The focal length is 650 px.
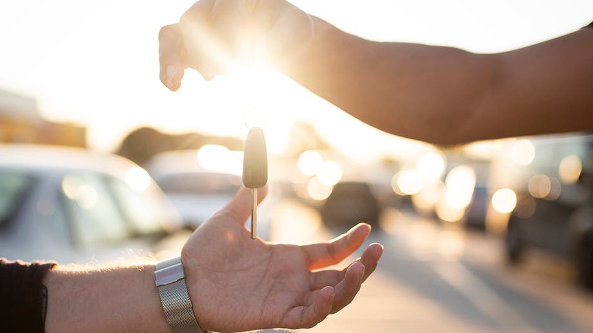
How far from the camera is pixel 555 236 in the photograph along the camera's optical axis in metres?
11.0

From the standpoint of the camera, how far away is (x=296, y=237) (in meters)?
16.4

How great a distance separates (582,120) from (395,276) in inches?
384

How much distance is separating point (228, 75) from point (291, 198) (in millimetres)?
37840

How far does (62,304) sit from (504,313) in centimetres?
765

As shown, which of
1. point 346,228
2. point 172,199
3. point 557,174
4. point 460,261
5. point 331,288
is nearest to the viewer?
point 331,288

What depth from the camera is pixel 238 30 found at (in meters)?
1.45

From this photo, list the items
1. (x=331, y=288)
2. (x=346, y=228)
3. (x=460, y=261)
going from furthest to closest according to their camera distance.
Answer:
(x=346, y=228), (x=460, y=261), (x=331, y=288)

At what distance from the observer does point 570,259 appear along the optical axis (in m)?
10.6

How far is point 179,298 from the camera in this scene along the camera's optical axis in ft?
5.14

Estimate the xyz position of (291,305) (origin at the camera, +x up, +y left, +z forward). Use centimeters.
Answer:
(-33, 1, 156)

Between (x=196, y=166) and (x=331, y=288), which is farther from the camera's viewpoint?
(x=196, y=166)

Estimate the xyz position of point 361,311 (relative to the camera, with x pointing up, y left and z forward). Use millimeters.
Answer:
(-1835, -819, 8347)

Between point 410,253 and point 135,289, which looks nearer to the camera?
point 135,289

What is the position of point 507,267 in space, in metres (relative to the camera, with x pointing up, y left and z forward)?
(-1.93, -4.00, 12.75)

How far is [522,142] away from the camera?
14.2 m

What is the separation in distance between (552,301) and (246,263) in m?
8.52

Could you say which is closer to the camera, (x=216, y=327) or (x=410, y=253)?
(x=216, y=327)

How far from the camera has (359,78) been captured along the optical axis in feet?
5.08

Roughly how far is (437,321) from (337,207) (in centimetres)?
1175

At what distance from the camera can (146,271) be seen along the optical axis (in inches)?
64.6

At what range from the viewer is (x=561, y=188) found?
11.1 meters

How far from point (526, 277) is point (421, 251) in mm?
3703
